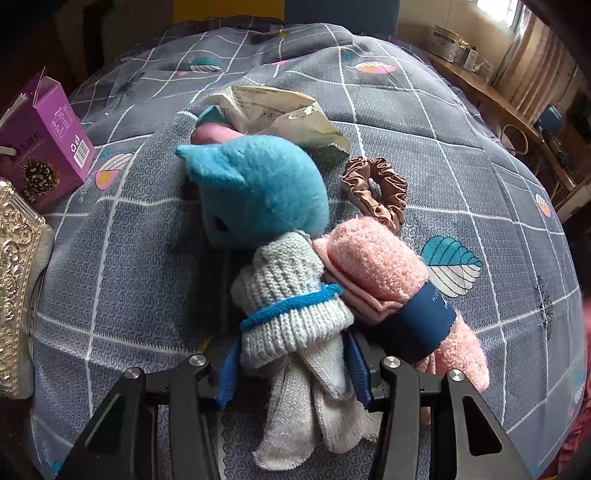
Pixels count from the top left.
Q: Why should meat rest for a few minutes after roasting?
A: Resting helps the meat hold on to its juices when it is cut.
Q: i need the depth for the point at <372, 208>
(Unit: centimetres)
A: 12.3
Q: Tell me the distance from the viewpoint to the point at <404, 134>. (Unit: centimetres)
A: 20.3
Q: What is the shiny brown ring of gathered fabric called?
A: Scrunchie
Q: Of the blue plush toy seen at <259, 188> and the brown scrunchie seen at <377, 188>, which sits deeper in the scene?
A: brown scrunchie
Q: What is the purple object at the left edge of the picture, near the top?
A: A purple cardboard box
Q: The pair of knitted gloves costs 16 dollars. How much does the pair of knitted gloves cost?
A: 16 dollars
Q: Find the depth of the pink fuzzy roll seen at <377, 266>. (Unit: centimetres)
A: 9.5
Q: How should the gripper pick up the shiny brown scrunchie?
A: Pinch one side of its fabric ring gently and lift it straight up.
